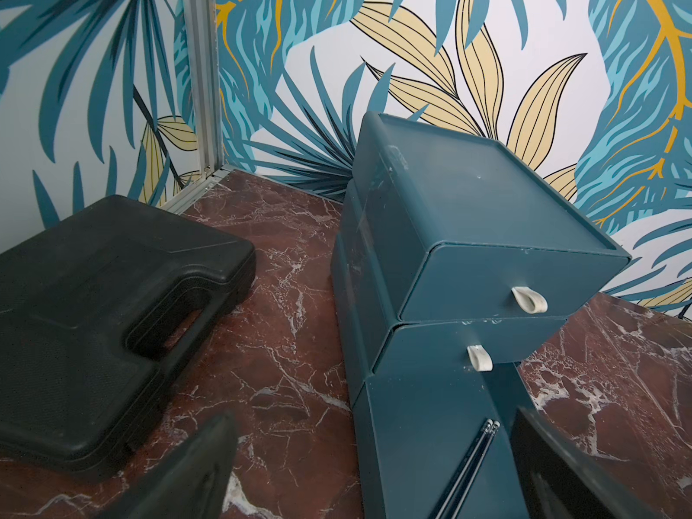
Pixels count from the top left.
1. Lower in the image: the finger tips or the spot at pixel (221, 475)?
The spot at pixel (221, 475)
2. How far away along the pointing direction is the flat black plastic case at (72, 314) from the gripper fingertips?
5.2 inches
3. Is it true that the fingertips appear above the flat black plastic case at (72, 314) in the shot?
No
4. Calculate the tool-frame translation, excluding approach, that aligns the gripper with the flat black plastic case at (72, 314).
Left 9.9 inches; down 2.4 inches
